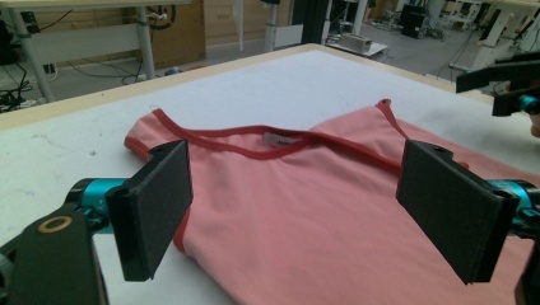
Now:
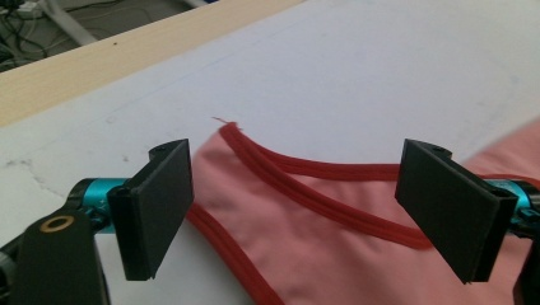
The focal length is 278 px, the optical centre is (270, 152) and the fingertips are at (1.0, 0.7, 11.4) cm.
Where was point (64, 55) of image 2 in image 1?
[66, 101]
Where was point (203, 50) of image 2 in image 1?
[153, 92]
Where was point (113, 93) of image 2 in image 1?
[98, 110]
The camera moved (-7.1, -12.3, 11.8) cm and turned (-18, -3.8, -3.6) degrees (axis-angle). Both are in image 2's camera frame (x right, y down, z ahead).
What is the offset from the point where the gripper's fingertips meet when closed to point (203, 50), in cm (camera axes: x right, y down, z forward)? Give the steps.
Match in image 1: (153, 92)
Lens distortion: small
With the camera's turn undone = (153, 92) rotated by (18, 3.8, 3.6) degrees = (168, -14)
Disparity in y = -14 - 50 = -64 px
Pixels from centre = -14 - 152 = -166 px
Depth = (focal length * move down - pixels from centre * move ahead) / disparity = (278 * (-12.3) - (-166) * 11.8) / (-64) = (-3419.4 - (-1958.8)) / (-64) = -1460.6 / (-64) = 22.8 cm
Right of the camera = (x - centre x) * depth / focal length = (203 - 270) * 22.8 / 278 = -5.5 cm
Down from the camera = (y - centre y) * depth / focal length = (50 - 152) * 22.8 / 278 = -8.4 cm
Offset = (right, down, depth) - fingertips = (-5.5, -8.4, 22.8) - (1.0, 0.7, 11.4) = (-6.5, -9.1, 11.4) cm
Between the fingers? no
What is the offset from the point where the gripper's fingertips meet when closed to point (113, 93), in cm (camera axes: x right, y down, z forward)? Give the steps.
Match in image 1: (98, 110)
Lens distortion: small
With the camera's turn undone = (98, 110) rotated by (18, 3.8, 3.6) degrees = (112, 5)
Disparity in y = 5 - 93 = -88 px
Pixels from centre = 5 - 152 = -147 px
Depth = (focal length * move down - pixels from centre * move ahead) / disparity = (278 * (-12.3) - (-147) * 11.8) / (-88) = (-3419.4 - (-1734.6)) / (-88) = -1684.8 / (-88) = 19.1 cm
Right of the camera = (x - centre x) * depth / focal length = (113 - 270) * 19.1 / 278 = -10.8 cm
Down from the camera = (y - centre y) * depth / focal length = (93 - 152) * 19.1 / 278 = -4.1 cm
Offset = (right, down, depth) - fingertips = (-10.8, -4.1, 19.1) - (1.0, 0.7, 11.4) = (-11.8, -4.8, 7.7) cm
Between the fingers? no
